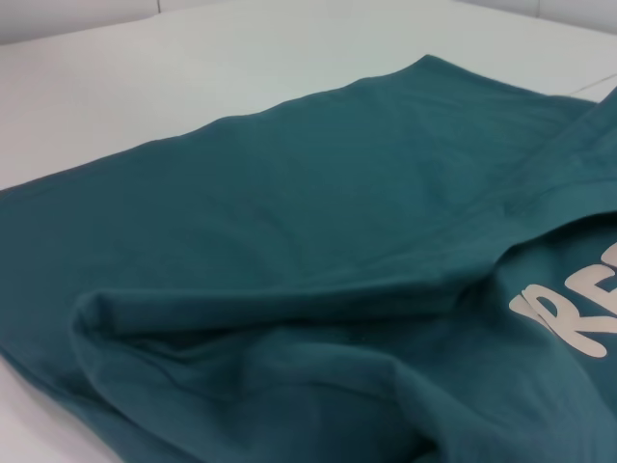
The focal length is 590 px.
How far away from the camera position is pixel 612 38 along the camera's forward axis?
2.500 ft

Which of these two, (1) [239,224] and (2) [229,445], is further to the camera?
(1) [239,224]

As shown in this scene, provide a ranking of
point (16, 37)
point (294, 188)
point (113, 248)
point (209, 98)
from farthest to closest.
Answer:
point (16, 37) > point (209, 98) > point (294, 188) > point (113, 248)

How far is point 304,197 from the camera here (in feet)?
1.359

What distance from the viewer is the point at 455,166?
0.452m

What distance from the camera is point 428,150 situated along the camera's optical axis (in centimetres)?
47.5

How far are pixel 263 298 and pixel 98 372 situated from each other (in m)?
0.084

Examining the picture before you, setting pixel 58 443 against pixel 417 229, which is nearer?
pixel 58 443

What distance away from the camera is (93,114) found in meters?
0.553

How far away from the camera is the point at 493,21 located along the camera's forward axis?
0.827m

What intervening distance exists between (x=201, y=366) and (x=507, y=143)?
0.327m

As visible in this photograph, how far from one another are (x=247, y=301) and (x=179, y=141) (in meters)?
0.237

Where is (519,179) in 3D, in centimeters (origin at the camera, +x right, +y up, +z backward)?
(15.8, 4.1, -43.1)

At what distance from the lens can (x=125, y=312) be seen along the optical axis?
288 mm

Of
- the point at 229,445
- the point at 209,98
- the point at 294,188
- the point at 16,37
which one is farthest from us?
the point at 16,37

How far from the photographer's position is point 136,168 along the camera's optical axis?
452mm

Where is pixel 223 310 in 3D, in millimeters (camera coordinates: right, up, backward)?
(-40, -37, -294)

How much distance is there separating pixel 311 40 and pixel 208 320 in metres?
0.551

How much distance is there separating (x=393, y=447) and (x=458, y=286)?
11.1 cm

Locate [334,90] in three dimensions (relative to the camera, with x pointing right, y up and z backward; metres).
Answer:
(0.031, 0.145, -0.587)

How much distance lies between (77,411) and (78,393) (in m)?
0.010

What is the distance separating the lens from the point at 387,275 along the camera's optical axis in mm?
330

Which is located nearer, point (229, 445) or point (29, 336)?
point (229, 445)
